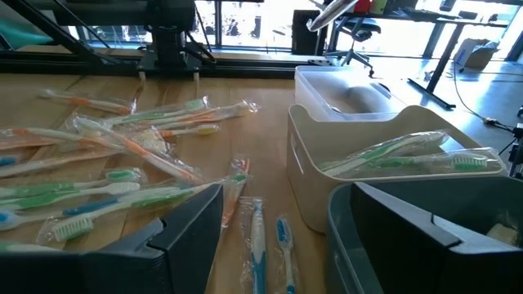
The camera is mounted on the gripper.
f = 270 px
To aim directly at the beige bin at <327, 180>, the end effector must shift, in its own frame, down.
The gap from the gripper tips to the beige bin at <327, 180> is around 118 mm.
